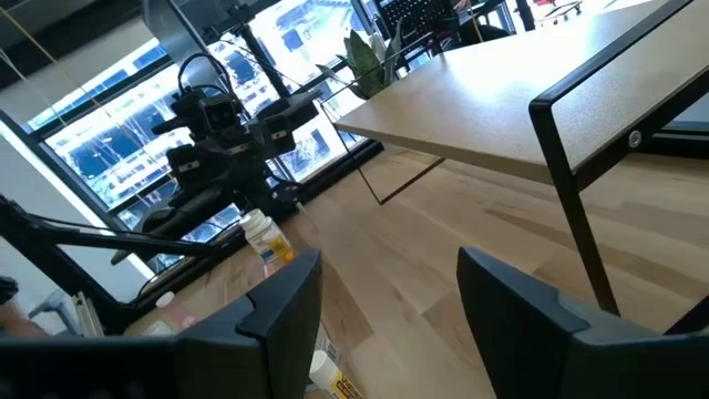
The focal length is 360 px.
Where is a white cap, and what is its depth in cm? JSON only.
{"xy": [324, 369], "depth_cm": 27.6}
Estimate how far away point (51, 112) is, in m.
2.776
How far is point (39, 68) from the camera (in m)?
2.695
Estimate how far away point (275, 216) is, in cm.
74.3
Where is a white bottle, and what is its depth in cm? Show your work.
Position in the image: (267, 238)
Edge pixels: (252, 247), (280, 230)
Span in pixels = sqrt((280 - 252)^2 + (247 - 230)^2) = 33 px
Physical span ≈ 5.2 cm
Distance = focal length * physical span / span in pixels = 360 * 5.2 / 33 = 56.7 cm
